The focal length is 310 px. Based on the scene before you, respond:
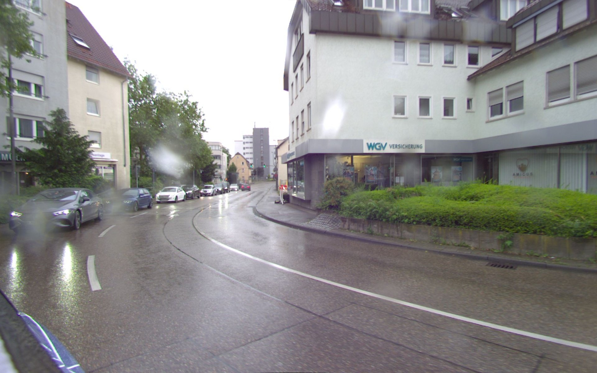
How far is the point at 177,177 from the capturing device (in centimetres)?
5442

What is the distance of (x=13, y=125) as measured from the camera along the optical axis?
19184mm

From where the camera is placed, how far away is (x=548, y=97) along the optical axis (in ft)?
43.0

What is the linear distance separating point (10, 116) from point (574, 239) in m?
22.4

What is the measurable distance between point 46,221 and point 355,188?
36.1 feet

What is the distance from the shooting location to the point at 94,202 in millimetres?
13204

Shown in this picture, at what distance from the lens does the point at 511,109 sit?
49.1 ft

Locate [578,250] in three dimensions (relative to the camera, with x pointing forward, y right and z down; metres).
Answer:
(6.13, 5.61, 1.25)

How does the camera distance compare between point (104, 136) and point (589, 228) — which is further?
point (104, 136)

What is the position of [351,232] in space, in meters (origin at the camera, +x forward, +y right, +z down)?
(10.11, 1.87, 1.48)

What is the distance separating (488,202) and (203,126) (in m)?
43.0

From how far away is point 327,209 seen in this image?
39.4ft

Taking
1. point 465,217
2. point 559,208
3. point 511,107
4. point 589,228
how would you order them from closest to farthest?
point 589,228, point 559,208, point 465,217, point 511,107

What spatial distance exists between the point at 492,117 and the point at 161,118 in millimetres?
31529

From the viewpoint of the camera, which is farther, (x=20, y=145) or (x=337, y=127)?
(x=20, y=145)

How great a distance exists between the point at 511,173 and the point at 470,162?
2524mm

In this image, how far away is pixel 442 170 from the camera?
55.9 feet

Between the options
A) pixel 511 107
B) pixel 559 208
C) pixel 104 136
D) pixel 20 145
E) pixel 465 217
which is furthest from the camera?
pixel 104 136

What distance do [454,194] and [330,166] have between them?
7.43 m

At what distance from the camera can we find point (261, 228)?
38.6 ft

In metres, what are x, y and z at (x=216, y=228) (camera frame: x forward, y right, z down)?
(11.82, -2.93, 1.59)

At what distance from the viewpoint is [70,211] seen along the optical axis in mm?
11370
